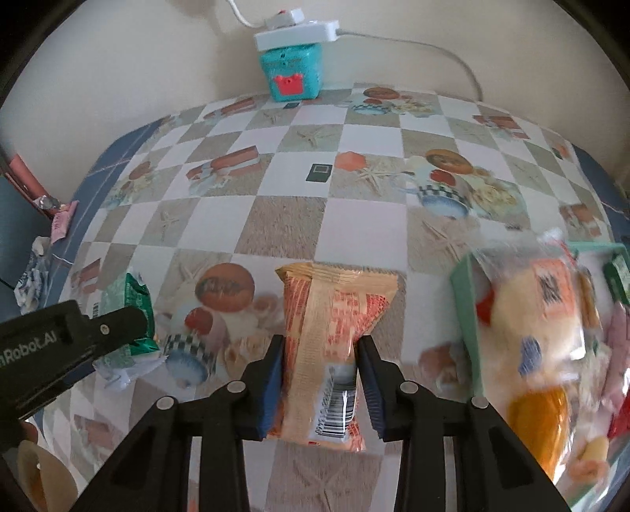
How far away does the point at column 399, row 349 sit from the point where this was shot in centimetres?

Approximately 14.0 cm.

How far does the camera sit from the point at column 283, row 351 in centimetres?

Approximately 10.6 cm.

Not the pixel distance, the real one: how far is the point at column 311, row 342 from the point at column 332, row 307 in centimetres?

Approximately 1.9 cm.

what is distance of the point at column 172, row 212 to the camera
Measure in centimetres.

Approximately 22.0 cm.

How far apart, point to point, are the point at column 172, row 212 and the point at column 283, row 351 in centimetres?

Approximately 20.9 cm.

